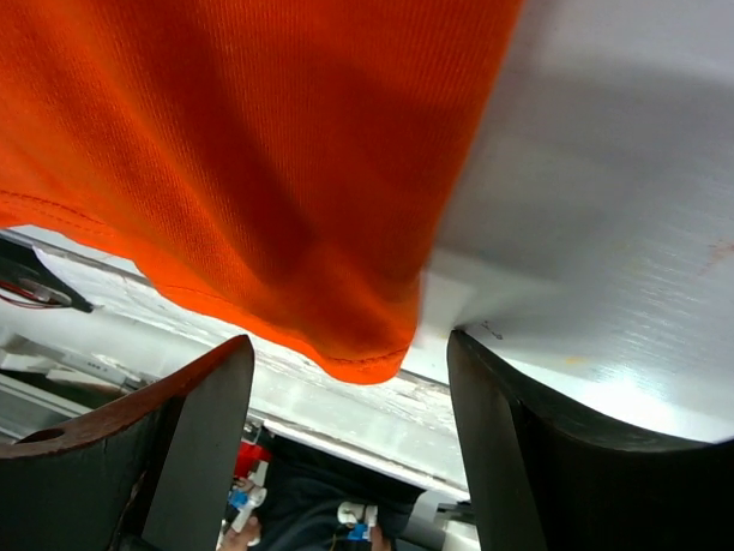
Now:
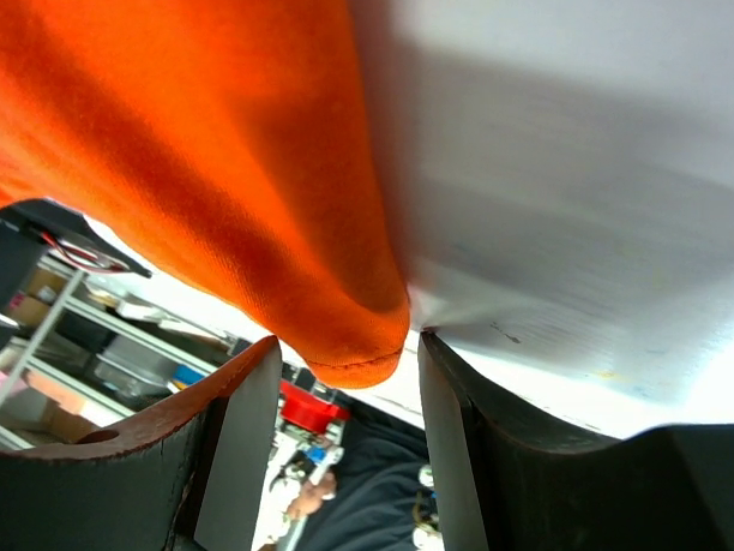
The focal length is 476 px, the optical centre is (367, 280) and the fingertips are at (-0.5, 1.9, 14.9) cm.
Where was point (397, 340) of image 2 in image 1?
[408, 336]
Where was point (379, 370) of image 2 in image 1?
[389, 366]
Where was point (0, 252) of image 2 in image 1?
out of view
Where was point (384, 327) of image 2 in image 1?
[400, 320]
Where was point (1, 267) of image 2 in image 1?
out of view
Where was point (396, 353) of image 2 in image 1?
[404, 350]
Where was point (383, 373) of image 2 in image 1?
[390, 371]
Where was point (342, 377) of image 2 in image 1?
[357, 371]
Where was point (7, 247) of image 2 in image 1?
out of view
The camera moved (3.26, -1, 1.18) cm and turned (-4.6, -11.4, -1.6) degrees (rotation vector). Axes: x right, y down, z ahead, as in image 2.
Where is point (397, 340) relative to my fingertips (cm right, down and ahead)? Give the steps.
Same point in image 1: (408, 336)
Lens distortion: small
Corrected for the turn = (408, 336) rotated by (4.6, 11.4, 1.6) degrees = (505, 301)
Disparity in x = 505 - 397 = 108 px
Pixels from centre = 505 - 367 = 138 px
Depth = (focal length × move right - pixels from centre × move ahead) / disparity = (476 × 3.26 - 138 × 1.18) / 108 = (1551.76 - 162.84) / 108 = 1388.92 / 108 = 12.9 cm
Right of the camera = (x - centre x) × depth / focal length = (397 - 367) × 12.9 / 476 = 0.8 cm
Down from the camera = (y - centre y) × depth / focal length = (340 - 280) × 12.9 / 476 = 1.6 cm
Offset = (right, down, depth) - fingertips = (0.8, 1.6, 12.9) - (-0.5, 1.9, 14.9) = (1.3, -0.3, -2.0) cm
Is that point where the fingertips would close? maybe
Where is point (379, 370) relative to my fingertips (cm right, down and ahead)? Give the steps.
Same point in image 1: (389, 366)
Lens distortion: small
Corrected for the turn = (389, 366) rotated by (4.6, 11.4, 1.6) degrees = (483, 331)
Disparity in x = 483 - 379 = 104 px
Pixels from centre = 483 - 367 = 116 px
Depth = (focal length × move right - pixels from centre × move ahead) / disparity = (476 × 3.26 - 116 × 1.18) / 104 = (1551.76 - 136.88) / 104 = 1414.88 / 104 = 13.6 cm
Right of the camera = (x - centre x) × depth / focal length = (379 - 367) × 13.6 / 476 = 0.3 cm
Down from the camera = (y - centre y) × depth / focal length = (370 - 280) × 13.6 / 476 = 2.6 cm
Offset = (right, down, depth) - fingertips = (0.3, 2.6, 13.6) - (-0.5, 1.9, 14.9) = (0.8, 0.7, -1.3) cm
Is that point where the fingertips would close? yes
